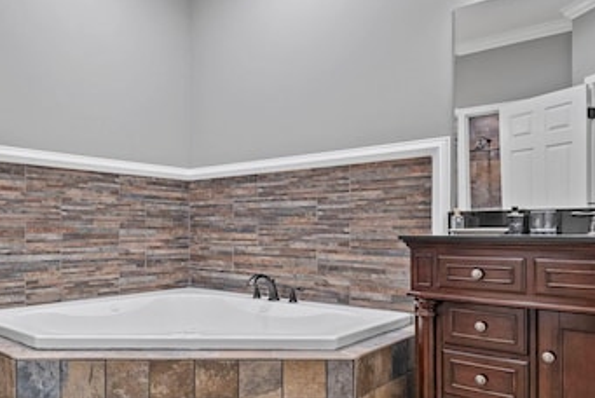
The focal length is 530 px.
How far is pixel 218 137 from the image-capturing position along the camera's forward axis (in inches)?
140

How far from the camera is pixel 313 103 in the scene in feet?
10.5

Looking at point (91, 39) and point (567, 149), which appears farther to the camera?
point (91, 39)

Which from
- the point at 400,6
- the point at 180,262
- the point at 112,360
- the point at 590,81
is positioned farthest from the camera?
the point at 180,262

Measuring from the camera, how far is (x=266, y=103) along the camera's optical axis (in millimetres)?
3364

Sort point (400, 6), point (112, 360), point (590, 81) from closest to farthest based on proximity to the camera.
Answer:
point (112, 360), point (590, 81), point (400, 6)

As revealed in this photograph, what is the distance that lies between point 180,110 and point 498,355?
8.31 feet

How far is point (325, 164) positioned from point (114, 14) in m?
1.62

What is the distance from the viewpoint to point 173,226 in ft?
11.5

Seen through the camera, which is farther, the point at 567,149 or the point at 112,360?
the point at 567,149

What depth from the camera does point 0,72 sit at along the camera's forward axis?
261 centimetres

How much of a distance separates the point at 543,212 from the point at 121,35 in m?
2.53

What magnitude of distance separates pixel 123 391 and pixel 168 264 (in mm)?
1692

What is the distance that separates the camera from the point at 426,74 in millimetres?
2836

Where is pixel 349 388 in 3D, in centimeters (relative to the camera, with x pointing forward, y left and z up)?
(195, -18, -69)

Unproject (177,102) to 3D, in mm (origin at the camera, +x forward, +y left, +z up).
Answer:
(3638, 851, 668)

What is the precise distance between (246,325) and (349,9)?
5.99 feet

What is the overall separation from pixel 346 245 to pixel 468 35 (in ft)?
3.77

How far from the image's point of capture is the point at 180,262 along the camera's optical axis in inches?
139

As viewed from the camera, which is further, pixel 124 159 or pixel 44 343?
pixel 124 159

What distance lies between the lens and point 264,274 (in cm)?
318

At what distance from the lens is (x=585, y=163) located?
2405mm

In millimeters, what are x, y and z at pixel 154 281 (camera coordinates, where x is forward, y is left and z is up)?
(3336, 947, -546)
